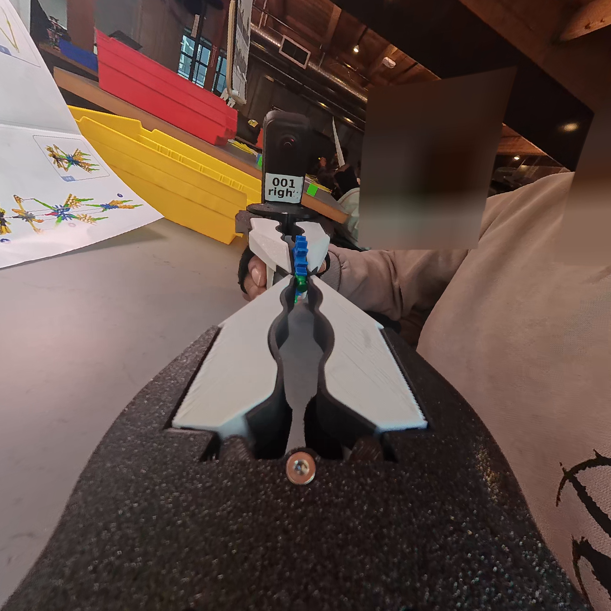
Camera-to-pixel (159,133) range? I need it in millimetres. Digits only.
542
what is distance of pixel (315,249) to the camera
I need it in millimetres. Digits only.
179
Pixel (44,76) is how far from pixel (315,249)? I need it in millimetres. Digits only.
427
